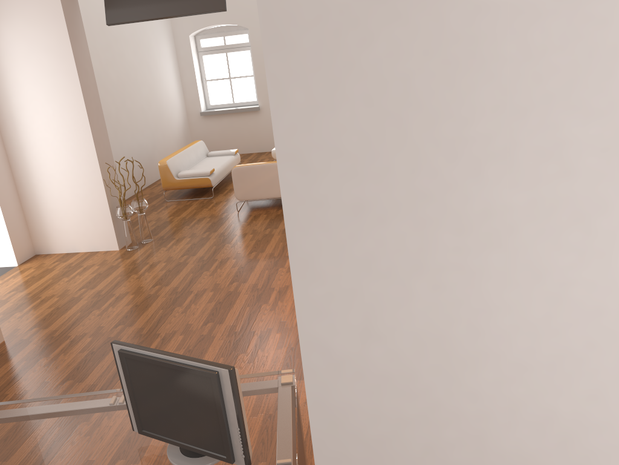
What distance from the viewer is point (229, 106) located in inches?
476

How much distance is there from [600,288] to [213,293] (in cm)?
438

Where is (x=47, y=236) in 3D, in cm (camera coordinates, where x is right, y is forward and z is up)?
(-323, 660, -5)

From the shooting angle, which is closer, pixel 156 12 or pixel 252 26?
pixel 156 12

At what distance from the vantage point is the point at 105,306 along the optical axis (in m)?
5.02

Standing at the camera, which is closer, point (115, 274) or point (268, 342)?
point (268, 342)

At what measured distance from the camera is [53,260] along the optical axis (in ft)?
21.1

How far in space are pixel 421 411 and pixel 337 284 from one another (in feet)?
1.01

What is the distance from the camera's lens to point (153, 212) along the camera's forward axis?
806 centimetres

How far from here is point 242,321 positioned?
4.44 meters

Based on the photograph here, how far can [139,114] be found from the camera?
970cm

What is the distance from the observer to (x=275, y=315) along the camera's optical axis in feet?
14.7

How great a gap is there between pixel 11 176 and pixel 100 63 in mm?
2915

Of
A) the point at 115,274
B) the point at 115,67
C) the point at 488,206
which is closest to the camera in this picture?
the point at 488,206

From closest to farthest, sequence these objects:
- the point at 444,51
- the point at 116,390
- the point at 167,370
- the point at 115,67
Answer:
1. the point at 444,51
2. the point at 167,370
3. the point at 116,390
4. the point at 115,67

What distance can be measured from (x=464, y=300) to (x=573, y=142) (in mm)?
313

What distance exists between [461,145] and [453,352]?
0.38m

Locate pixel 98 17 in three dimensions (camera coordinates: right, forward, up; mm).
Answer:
(-3334, 8485, 3392)

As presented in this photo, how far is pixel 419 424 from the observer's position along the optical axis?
1.05 metres

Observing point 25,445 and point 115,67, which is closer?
point 25,445

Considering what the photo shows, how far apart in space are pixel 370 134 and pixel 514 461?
2.29ft

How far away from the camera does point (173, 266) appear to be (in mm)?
5802

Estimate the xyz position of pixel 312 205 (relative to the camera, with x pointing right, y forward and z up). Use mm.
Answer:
(6, 925, 46)
